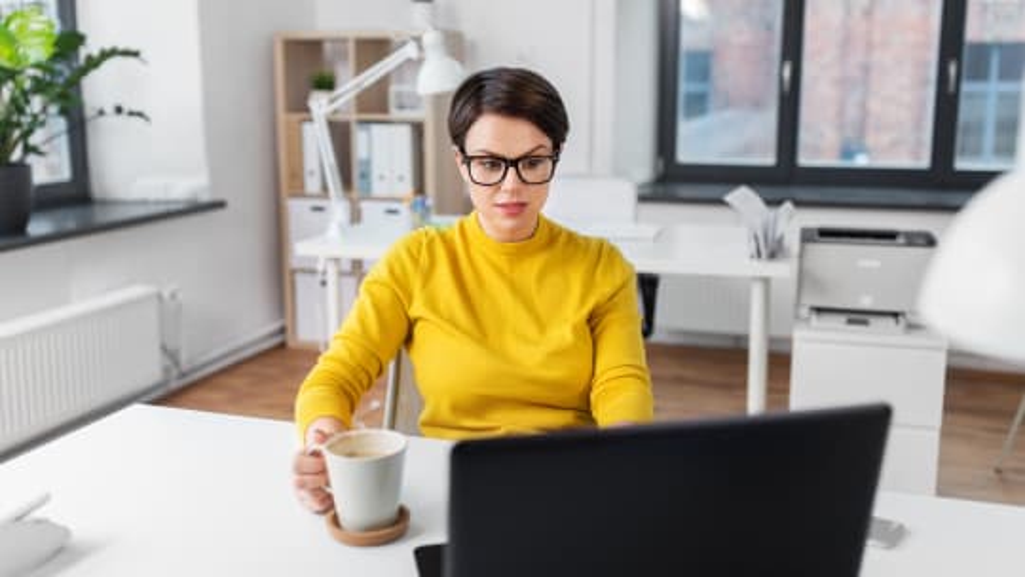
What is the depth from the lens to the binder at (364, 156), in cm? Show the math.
Edges: (362, 122), (364, 197)
Physical span parallel to the image plane ≈ 33.5 cm
Apparent span = sqrt((364 - 362)^2 + (197 - 122)^2) = 75 px
Focal length ≈ 1040 px
Distance = focal length * physical span / apparent span = 1040 * 33.5 / 75 = 464.5 cm
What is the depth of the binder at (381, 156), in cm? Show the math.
Edges: (380, 124), (380, 197)
Physical span parallel to the image plane ≈ 32.5 cm
Apparent span = 197 - 124 = 73 px
Distance = focal length * physical span / apparent span = 1040 * 32.5 / 73 = 463.0 cm
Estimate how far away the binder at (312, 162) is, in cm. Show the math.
Edges: (309, 120), (314, 195)
Physical span parallel to the image plane ≈ 33.9 cm
Apparent span = sqrt((314 - 309)^2 + (195 - 120)^2) = 75 px
Distance = focal length * physical span / apparent span = 1040 * 33.9 / 75 = 470.1 cm
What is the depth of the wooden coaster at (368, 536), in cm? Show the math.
Edges: (328, 530), (410, 523)
Physical span parallel to the image plane ≈ 9.5 cm
Apparent span = sqrt((410 - 328)^2 + (530 - 523)^2) = 82 px
Distance = focal length * physical span / apparent span = 1040 * 9.5 / 82 = 120.5 cm
